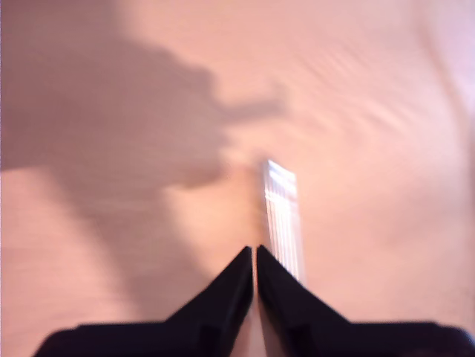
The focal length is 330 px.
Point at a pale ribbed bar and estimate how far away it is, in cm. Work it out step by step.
Pixel: (282, 220)
Edge pixels: (265, 223), (300, 220)
Span in the image = √((300 - 265)² + (223 - 220)²) = 35 px
True span ≈ 2.7 cm
Depth = focal length × true span / span in the image = 330 × 2.7 / 35 = 25.5 cm
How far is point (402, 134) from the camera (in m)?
0.259
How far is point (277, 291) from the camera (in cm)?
9.4
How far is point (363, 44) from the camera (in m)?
0.241
